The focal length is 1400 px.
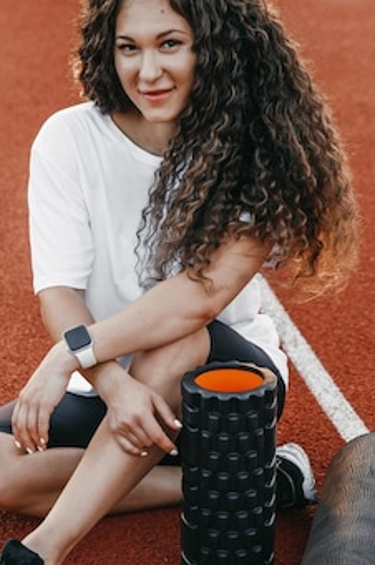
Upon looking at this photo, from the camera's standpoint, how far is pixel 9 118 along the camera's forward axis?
8.35 m

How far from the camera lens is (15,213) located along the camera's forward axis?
711 cm

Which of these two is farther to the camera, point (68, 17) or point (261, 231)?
point (68, 17)

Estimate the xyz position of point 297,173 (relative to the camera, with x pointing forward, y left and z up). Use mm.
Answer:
(4163, -328, 323)

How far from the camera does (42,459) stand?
14.3ft

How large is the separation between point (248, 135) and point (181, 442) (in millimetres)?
953

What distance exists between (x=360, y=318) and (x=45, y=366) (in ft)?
7.29

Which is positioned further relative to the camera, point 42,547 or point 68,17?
point 68,17

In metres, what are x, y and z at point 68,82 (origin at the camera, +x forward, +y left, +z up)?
(9.00, 0.76, 1.29)

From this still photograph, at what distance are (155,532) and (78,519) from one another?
20.9 inches

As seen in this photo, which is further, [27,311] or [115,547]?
[27,311]

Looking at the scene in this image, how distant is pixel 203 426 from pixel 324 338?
1.99 metres

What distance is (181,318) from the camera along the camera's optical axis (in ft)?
13.3

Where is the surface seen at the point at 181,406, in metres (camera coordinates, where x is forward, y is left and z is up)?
(4.04, 0.02, -0.36)

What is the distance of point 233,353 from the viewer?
433cm

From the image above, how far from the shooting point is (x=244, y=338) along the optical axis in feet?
14.5

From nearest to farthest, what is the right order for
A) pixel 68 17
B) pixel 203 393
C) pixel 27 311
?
pixel 203 393 < pixel 27 311 < pixel 68 17

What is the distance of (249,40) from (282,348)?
1.82 meters

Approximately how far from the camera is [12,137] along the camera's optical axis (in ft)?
26.6

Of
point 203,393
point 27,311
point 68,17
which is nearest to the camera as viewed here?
point 203,393

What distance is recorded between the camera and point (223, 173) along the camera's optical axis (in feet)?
13.6

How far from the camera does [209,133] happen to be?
4.15 meters

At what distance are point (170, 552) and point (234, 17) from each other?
1652mm
